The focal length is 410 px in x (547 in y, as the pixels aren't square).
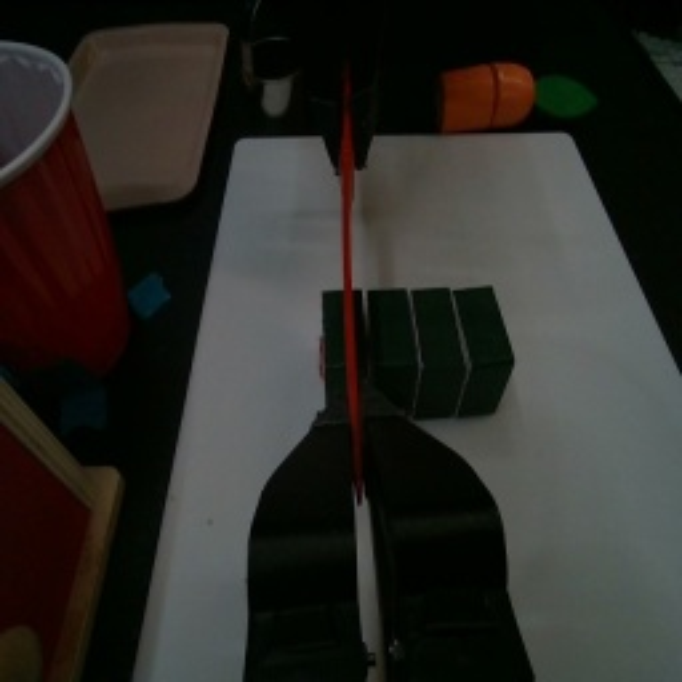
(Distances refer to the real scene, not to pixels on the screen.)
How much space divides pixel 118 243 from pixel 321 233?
0.13 m

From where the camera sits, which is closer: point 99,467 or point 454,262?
point 99,467

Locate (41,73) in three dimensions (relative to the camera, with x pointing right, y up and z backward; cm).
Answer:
(-12.5, 8.3, -16.8)

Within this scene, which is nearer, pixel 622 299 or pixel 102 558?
pixel 102 558

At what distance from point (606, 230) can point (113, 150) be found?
0.33 m

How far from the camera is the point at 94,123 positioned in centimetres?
31.2

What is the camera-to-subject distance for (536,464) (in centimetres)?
17.9

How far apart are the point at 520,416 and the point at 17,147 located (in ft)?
0.81

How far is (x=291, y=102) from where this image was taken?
1.008 feet

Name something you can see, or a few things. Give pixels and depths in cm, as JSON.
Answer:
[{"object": "orange toy food", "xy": [488, 94], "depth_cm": 27.8}, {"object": "white cutting board", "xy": [531, 536], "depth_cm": 16.5}, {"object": "red cup", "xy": [41, 217], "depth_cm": 14.9}, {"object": "dark green sushi roll", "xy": [411, 355], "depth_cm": 16.3}]

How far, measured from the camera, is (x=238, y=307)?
0.23 m

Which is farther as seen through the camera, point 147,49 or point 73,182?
point 147,49

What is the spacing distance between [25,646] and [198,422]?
3.26 inches

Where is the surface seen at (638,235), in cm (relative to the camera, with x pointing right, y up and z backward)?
(17.7, 4.8, -24.4)

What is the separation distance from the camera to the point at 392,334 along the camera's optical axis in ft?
0.55

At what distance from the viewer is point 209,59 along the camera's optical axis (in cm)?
35.4

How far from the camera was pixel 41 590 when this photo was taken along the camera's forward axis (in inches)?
5.55

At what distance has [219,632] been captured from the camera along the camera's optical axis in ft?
0.49
